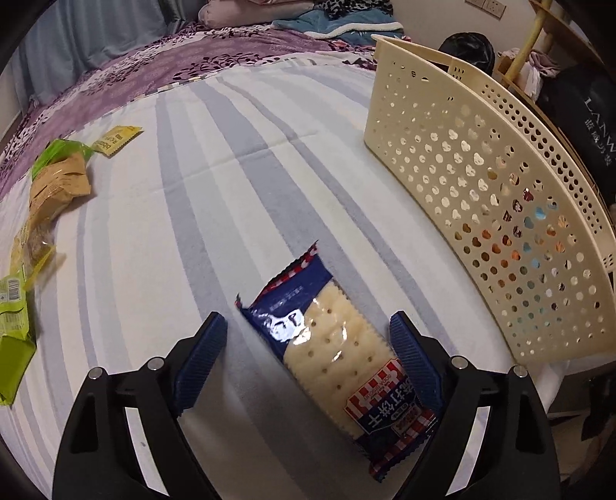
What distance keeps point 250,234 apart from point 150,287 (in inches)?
2.88

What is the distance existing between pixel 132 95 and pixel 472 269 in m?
0.77

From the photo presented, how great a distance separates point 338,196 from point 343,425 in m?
0.14

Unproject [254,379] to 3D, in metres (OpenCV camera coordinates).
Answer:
(-0.026, 0.064, 0.106)

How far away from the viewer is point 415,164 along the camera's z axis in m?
0.15

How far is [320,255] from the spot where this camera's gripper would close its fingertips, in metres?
0.04

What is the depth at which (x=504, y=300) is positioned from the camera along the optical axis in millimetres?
118

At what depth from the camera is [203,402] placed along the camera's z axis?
0.10m

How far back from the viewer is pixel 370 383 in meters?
0.10

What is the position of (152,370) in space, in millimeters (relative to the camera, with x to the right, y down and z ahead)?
(-54, 42, 64)

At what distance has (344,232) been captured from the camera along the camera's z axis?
15.2 cm

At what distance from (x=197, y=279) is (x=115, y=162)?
7.24 inches

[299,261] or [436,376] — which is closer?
[436,376]

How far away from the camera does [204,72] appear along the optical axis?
0.45m

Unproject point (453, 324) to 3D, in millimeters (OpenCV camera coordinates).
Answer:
(97, 47, 128)

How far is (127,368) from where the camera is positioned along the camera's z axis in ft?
0.32

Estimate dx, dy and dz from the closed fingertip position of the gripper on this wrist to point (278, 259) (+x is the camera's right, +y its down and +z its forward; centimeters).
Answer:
(-1.6, -3.1, 0.9)

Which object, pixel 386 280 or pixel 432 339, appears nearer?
pixel 432 339

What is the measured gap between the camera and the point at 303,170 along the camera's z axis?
0.18m

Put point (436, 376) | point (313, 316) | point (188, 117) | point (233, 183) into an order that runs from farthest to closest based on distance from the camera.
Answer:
point (188, 117) > point (233, 183) > point (313, 316) > point (436, 376)

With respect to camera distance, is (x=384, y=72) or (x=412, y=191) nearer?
(x=384, y=72)

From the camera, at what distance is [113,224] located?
0.463 ft

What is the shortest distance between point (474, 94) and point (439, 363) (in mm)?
129

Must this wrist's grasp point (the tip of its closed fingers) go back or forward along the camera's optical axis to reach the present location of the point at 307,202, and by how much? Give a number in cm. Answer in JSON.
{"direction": "forward", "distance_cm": 3.1}

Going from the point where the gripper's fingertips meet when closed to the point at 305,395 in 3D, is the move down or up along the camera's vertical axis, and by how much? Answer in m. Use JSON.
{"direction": "down", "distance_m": 0.038}

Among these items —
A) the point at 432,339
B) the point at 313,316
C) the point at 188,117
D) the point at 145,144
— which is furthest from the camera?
the point at 188,117

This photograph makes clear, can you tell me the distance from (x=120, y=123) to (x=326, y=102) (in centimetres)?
30.1
